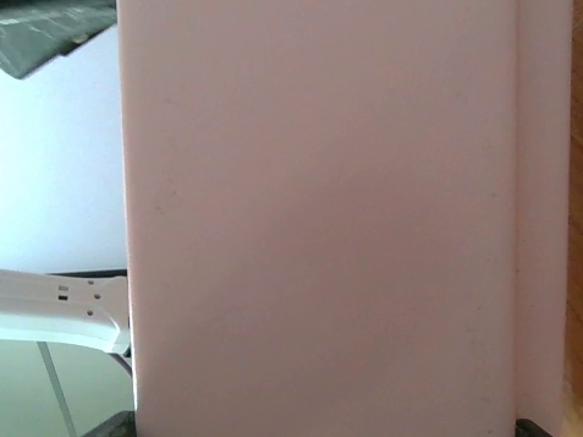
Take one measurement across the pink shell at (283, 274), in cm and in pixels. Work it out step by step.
True span ≈ 8.2 cm
Edge pixels: (130, 274), (566, 274)
Span in pixels = 566 - 130 = 436 px
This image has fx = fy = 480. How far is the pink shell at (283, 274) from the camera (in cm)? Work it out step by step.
Distance = focal length * true span / span in pixels = 480 * 8.2 / 436 = 9.0 cm
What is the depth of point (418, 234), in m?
0.083
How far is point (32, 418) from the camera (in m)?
1.300
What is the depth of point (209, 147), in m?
0.084
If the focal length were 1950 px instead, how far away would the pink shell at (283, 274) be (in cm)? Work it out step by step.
Distance = focal length * true span / span in pixels = 1950 * 8.2 / 436 = 36.7 cm
